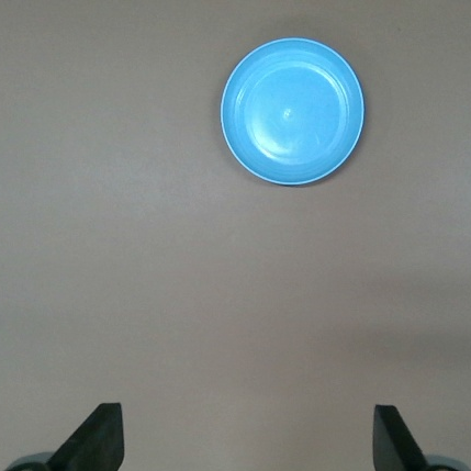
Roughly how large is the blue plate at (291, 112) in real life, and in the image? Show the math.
True size ≈ 20.0 cm
Edges: (292, 38), (292, 184)
Size in pixels = 184 - 38 = 146 px
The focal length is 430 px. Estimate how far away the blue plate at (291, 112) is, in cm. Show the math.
Depth = focal length * true size / size in pixels = 430 * 20.0 / 146 = 58.9 cm
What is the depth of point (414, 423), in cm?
65.5
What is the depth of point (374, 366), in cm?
64.9
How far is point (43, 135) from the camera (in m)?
0.641
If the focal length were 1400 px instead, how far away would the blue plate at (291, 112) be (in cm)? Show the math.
Depth = focal length * true size / size in pixels = 1400 * 20.0 / 146 = 191.8 cm
